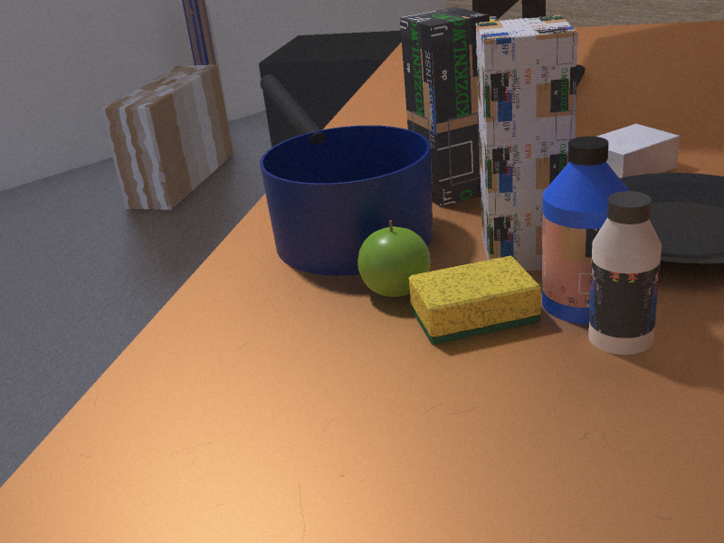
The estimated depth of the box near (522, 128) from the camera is 68cm.
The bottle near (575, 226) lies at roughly 62cm from the camera.
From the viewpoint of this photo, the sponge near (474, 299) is 64cm away.
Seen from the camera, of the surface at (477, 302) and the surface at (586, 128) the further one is the surface at (586, 128).
